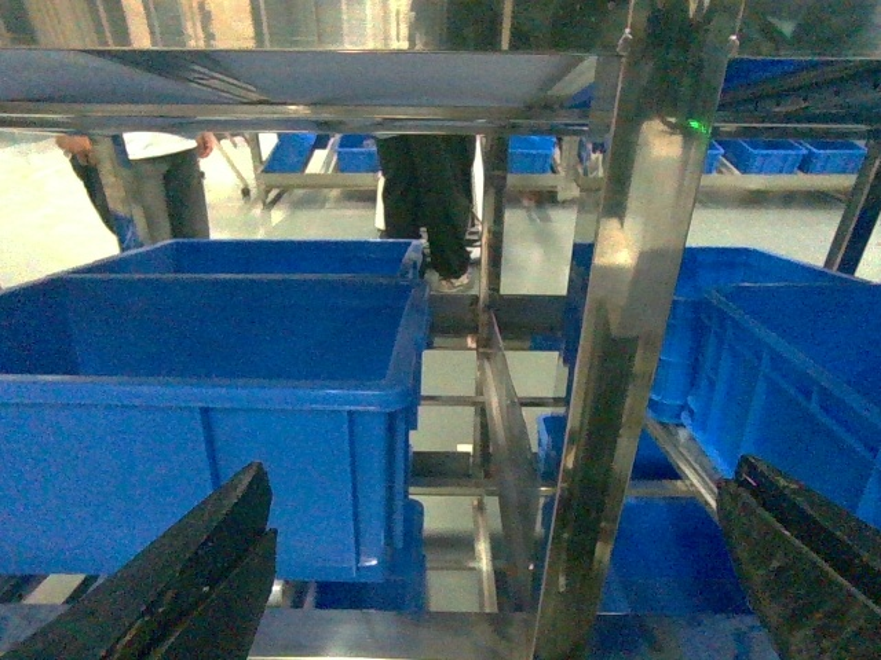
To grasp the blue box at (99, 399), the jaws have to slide left.
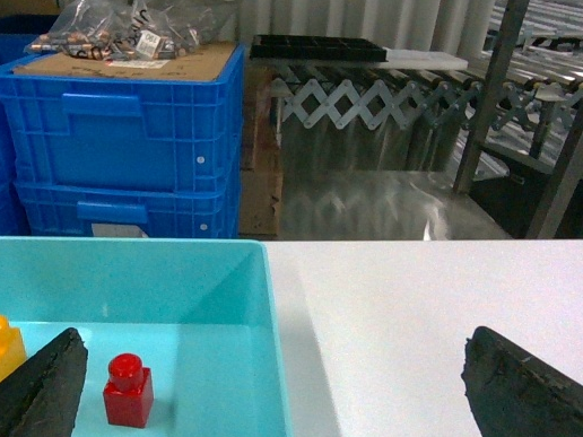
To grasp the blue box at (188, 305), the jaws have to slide left.
